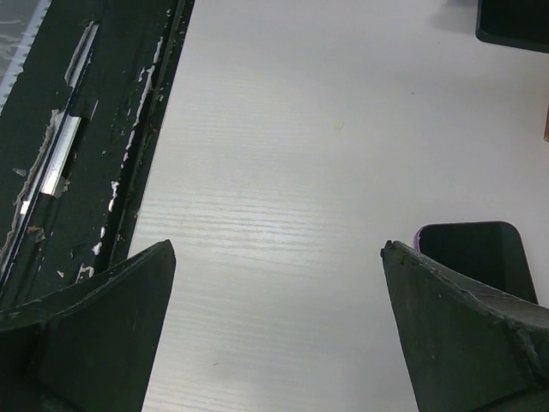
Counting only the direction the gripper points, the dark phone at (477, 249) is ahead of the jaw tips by 5 centimeters.
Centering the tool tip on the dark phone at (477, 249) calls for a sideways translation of 13 centimeters to the right.
